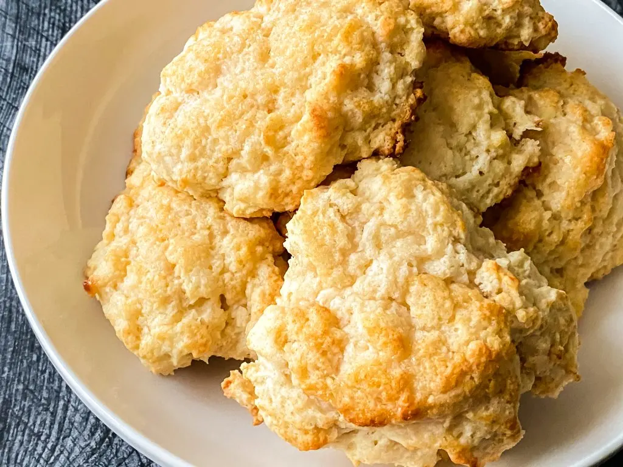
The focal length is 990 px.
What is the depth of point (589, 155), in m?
0.25
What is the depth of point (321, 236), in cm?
23.1
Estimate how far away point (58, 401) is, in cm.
30.9
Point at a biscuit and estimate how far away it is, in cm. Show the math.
Location: (181, 274)
Edges: (106, 216), (254, 354)
Apparent span = sqrt((254 - 106)**2 + (354 - 216)**2) = 202 px
Physical span ~ 5.2 cm
Distance from the camera = focal length * physical span / apparent span = 990 * 5.2 / 202 = 25.5 cm
